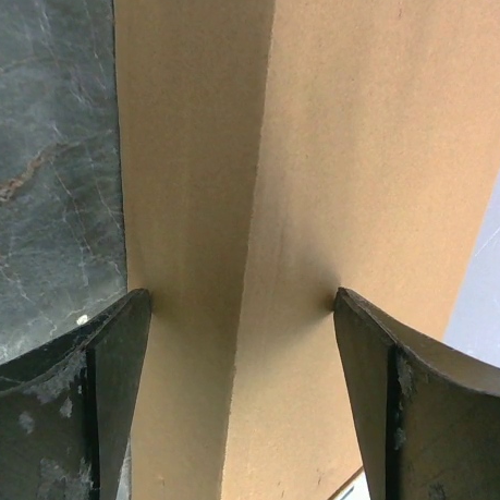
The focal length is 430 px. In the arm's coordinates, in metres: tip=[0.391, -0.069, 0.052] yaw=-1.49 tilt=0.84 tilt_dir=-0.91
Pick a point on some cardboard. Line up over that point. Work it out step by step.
Cardboard: at (315, 131)
Going straight down, the gripper lands at: (240, 298)
Gap right in the image ≈ 0.001 m
Gap up in the image ≈ 0.061 m
Image right, in the arm's axes = (cos(yaw), sin(yaw)) = (cos(-1.49), sin(-1.49)) = (0.081, -0.997)
Image up, in the arm's axes = (-sin(yaw), cos(yaw)) = (0.997, 0.081)
Move = gap right × image right + gap up × image up = 0.001 × (0.081, -0.997) + 0.061 × (0.997, 0.081) = (0.061, 0.004) m
New position = tip + move = (0.391, -0.069) + (0.061, 0.004) = (0.452, -0.065) m
Length of the move = √(0.061² + 0.004²) = 0.061 m
Lined up before the move (within 0.02 m)? 0.061 ≥ 0.02, so no
